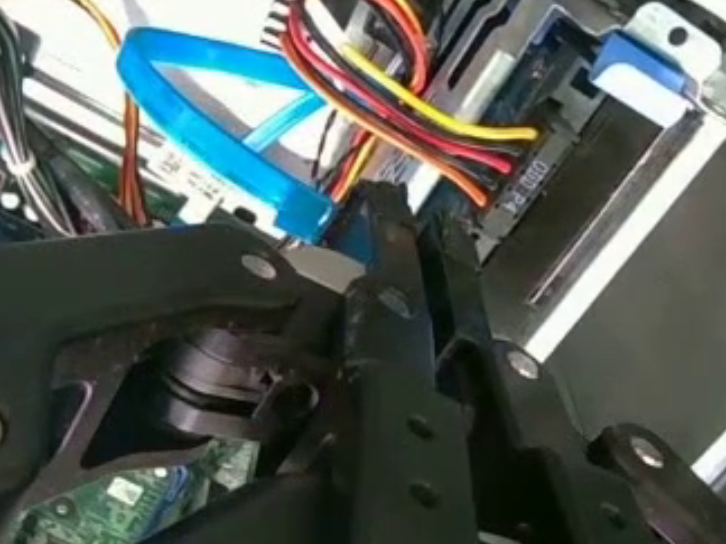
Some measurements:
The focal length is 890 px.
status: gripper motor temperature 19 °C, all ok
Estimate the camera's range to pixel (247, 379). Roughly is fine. 110 mm
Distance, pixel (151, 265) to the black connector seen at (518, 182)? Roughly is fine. 80 mm
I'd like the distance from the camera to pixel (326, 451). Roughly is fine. 92 mm
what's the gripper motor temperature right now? the gripper motor is at 19 °C.
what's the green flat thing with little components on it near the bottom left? it's a circuit board.
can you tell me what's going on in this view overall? a black gripper is reaching into what looks like the inside of a computer or similar electronics. there are bundles of coloured wires, a bright blue plastic strip and metal framing around it. part of a green circuit board shows at the bottom left.
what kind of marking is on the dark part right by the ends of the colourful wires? small pale printed characters
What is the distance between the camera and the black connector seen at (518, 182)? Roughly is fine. 159 mm
